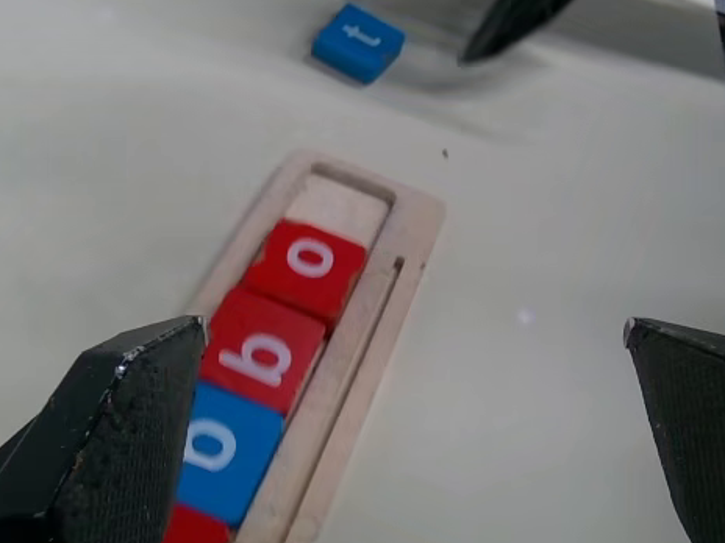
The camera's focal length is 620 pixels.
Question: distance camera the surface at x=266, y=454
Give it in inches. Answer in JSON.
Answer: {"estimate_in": 6.3}

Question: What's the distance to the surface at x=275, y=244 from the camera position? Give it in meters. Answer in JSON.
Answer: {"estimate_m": 0.198}

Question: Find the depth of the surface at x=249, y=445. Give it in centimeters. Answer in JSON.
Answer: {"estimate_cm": 15.9}

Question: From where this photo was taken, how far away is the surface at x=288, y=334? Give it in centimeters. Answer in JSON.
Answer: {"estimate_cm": 18.0}

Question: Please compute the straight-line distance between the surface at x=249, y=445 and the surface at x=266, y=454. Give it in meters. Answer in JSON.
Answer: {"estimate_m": 0.005}

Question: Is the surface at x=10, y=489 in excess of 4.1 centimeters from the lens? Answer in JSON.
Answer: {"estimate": true}

